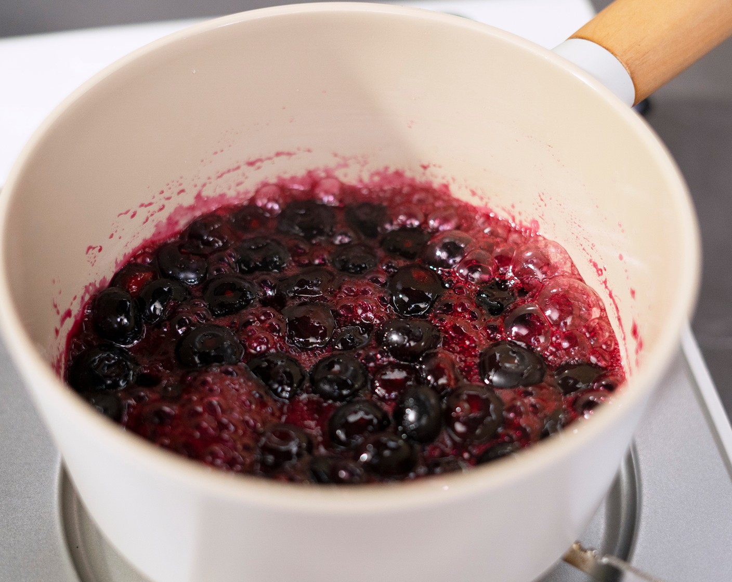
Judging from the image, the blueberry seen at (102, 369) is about 1.7 cm long.
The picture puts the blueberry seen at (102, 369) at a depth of 28.0 cm.
